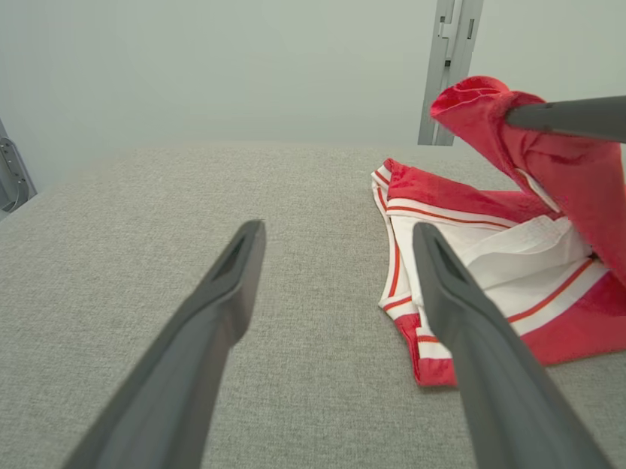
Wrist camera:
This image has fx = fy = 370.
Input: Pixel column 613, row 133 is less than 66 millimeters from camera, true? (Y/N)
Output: N.
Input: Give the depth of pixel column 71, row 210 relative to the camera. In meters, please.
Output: 0.37 meters.
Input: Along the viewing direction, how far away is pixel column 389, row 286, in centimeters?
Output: 26 centimeters.
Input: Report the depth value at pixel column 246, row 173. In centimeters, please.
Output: 41 centimeters.
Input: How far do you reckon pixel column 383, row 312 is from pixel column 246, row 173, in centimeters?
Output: 24 centimeters.
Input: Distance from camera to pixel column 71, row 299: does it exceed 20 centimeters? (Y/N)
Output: Y.
